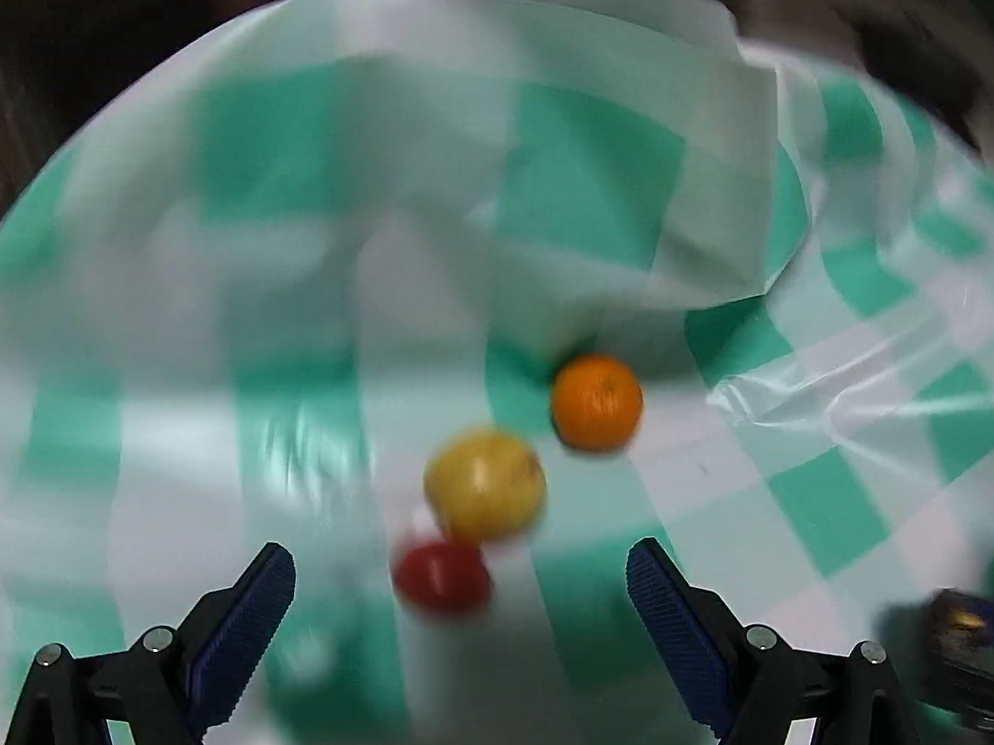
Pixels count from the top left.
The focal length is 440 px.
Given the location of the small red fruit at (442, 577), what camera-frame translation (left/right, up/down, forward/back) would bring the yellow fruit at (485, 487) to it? left 14 mm, down 27 mm and back 10 mm
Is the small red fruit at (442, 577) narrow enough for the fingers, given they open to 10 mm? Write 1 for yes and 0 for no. 0
